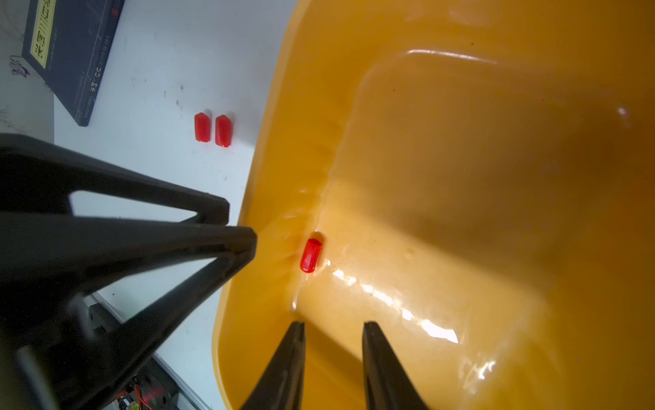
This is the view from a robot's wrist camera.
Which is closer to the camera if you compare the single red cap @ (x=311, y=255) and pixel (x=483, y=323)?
pixel (x=483, y=323)
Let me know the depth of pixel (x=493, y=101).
4.6 in
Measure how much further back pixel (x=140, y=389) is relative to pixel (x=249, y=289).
5.0 in
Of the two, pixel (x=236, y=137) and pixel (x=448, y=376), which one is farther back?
pixel (x=236, y=137)
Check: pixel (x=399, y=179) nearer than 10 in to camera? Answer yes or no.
yes
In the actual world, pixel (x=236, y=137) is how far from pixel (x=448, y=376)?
8.6 in
